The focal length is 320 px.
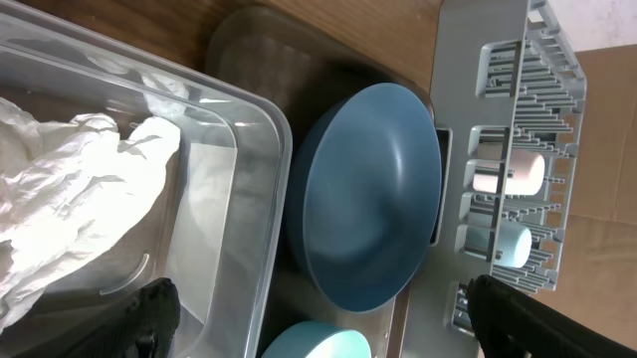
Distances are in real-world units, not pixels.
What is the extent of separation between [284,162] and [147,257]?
0.121 metres

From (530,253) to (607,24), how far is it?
0.510 m

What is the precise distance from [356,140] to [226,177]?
0.179 m

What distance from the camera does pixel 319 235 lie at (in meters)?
0.302

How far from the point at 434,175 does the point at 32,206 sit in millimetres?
327

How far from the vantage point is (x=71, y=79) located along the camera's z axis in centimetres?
14.4

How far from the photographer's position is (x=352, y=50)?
0.996 ft

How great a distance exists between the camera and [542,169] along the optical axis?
16.88 inches

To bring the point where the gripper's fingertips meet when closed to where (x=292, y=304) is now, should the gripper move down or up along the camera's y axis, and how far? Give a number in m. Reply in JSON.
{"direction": "down", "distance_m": 0.079}

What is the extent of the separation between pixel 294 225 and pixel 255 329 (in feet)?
0.322

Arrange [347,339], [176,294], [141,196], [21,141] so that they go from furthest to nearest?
[347,339] → [141,196] → [21,141] → [176,294]

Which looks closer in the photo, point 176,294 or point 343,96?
point 176,294

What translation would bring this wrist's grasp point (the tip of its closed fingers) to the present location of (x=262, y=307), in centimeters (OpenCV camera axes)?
(-2.5, 2.4, 4.9)

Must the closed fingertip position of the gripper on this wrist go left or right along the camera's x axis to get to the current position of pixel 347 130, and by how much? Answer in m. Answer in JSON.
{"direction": "right", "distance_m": 0.027}

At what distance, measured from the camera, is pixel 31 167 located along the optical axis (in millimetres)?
129

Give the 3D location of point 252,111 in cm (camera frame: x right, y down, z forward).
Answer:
(-2.9, -2.9, 13.7)

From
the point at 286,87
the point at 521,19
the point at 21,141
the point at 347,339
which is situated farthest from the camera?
the point at 521,19

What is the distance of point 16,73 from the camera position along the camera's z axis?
0.446ft

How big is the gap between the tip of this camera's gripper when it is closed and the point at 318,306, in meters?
0.239

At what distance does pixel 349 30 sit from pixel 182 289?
256 mm

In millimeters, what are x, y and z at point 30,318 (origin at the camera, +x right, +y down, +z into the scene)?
(-147, 70, 162)

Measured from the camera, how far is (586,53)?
0.805m

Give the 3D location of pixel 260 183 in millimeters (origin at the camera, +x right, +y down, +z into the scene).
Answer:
(-28, 2, 149)

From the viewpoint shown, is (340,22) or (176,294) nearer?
(176,294)

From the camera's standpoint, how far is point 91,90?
0.158m

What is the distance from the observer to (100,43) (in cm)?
9.4

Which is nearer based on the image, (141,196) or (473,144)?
(141,196)
